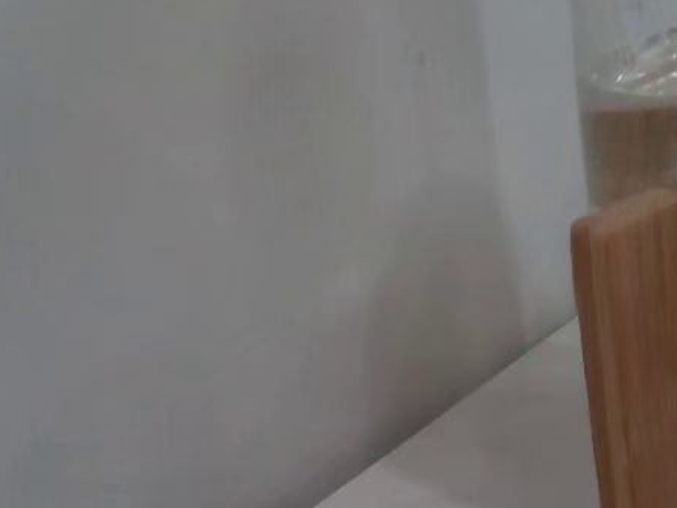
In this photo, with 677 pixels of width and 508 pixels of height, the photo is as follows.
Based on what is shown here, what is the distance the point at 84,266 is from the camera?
0.31m

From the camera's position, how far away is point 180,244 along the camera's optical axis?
1.103 ft

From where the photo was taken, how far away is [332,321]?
1.283 feet

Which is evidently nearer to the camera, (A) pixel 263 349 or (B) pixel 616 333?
(B) pixel 616 333

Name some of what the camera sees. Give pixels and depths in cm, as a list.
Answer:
- wooden stand leg (662, 428): 24.6 cm

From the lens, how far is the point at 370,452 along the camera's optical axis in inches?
16.46

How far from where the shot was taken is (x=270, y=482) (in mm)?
379

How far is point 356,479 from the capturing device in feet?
1.29

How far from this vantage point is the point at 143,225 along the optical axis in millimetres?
325

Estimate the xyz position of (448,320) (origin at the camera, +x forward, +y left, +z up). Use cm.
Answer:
(44.2, -5.3, -3.2)

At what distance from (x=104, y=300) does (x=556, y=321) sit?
27.2cm

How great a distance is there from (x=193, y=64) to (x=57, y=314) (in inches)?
3.86

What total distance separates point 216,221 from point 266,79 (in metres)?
0.06

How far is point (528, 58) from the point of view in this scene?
0.46 m

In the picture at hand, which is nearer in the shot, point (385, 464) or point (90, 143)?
point (90, 143)

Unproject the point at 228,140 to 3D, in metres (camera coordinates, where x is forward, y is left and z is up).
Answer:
(0.345, 0.040, 0.042)

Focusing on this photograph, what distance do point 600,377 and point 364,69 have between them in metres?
0.19
